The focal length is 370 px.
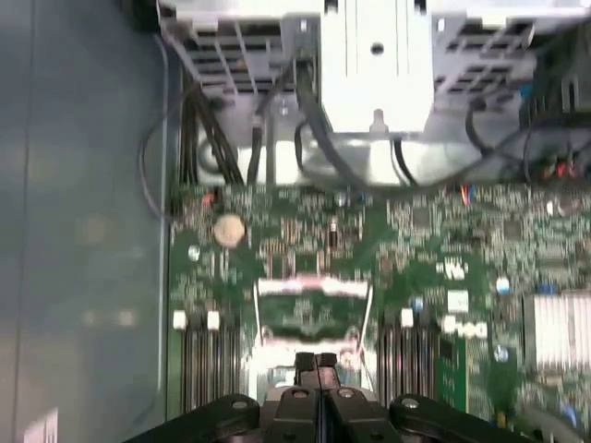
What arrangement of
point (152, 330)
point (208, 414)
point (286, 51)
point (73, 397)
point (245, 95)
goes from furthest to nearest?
point (245, 95)
point (152, 330)
point (286, 51)
point (73, 397)
point (208, 414)

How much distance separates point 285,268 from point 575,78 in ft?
0.577

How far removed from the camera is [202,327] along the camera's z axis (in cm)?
22.1

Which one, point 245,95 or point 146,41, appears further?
point 245,95

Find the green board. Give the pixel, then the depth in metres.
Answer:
(415, 222), 0.234 metres

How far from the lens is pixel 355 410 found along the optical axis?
10.0 cm

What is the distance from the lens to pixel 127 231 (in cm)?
18.5

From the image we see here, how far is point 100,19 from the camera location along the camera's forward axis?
0.158 meters

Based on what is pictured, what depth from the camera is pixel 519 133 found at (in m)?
0.214

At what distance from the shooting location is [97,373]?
0.157 meters

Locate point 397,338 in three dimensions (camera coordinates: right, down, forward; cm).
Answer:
(6.5, 7.0, 22.7)

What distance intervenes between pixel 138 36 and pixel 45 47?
0.297 ft

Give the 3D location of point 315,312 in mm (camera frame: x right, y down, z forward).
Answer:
(14, 55, 232)

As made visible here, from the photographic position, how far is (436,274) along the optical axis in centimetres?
23.2

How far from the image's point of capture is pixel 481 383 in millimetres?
227

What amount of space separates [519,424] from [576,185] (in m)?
0.149

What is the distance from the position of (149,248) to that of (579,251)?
10.48 inches

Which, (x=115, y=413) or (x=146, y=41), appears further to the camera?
(x=146, y=41)
